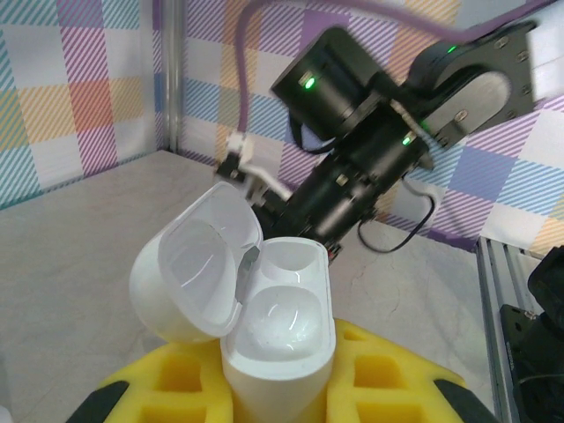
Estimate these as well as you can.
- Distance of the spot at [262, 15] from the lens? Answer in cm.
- 68.7 cm
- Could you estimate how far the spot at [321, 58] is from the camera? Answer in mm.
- 235 mm
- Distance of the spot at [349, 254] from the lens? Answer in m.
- 0.560 m
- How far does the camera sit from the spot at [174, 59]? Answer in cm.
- 77.6 cm
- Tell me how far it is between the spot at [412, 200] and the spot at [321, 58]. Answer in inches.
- 21.3 in
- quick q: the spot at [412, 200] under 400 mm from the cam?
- no
